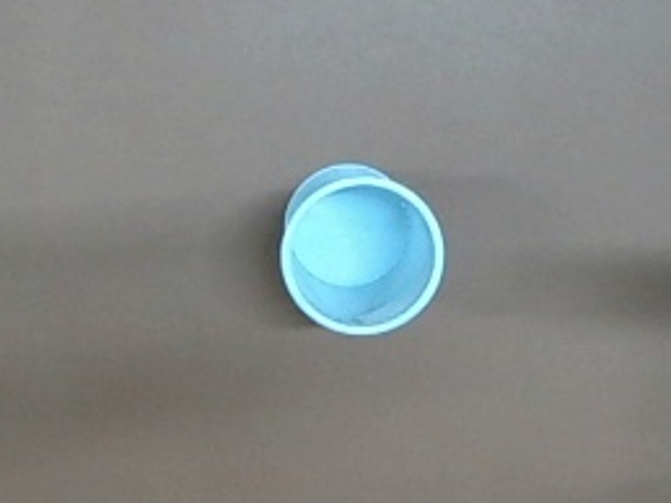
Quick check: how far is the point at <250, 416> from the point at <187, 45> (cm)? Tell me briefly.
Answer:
The distance from the point at <250, 416> to the point at <187, 45> is 24.7 cm.
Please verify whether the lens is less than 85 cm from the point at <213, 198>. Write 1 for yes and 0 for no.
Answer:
1
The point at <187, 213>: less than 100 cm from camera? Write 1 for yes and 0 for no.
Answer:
1
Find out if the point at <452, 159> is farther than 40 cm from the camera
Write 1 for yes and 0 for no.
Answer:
1
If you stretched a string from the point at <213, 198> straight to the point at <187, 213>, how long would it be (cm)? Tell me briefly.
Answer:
The point at <187, 213> lies at a distance from the point at <213, 198> of about 2.0 cm.
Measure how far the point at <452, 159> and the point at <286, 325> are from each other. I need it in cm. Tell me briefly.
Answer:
The 3D distance between the point at <452, 159> and the point at <286, 325> comes to 15.1 cm.
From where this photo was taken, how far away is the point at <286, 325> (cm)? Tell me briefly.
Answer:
From the viewpoint of this photo, the point at <286, 325> is 66.2 cm away.
